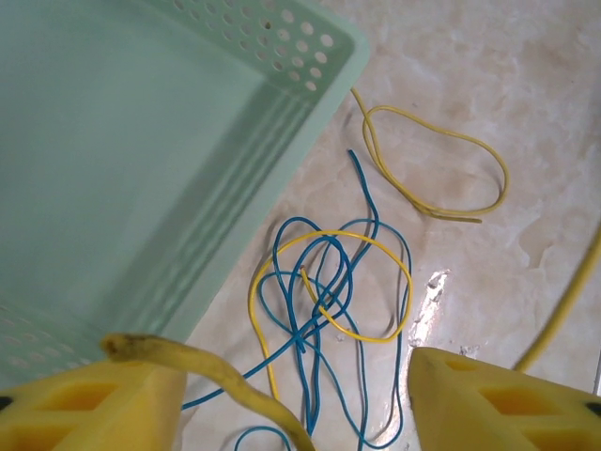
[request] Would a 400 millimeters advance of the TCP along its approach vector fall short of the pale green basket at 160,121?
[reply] no
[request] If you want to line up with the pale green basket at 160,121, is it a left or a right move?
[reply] Left for the pale green basket at 160,121.
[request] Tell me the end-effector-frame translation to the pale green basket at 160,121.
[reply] Move the gripper 102 millimeters to the left, 23 millimeters up and 210 millimeters forward.
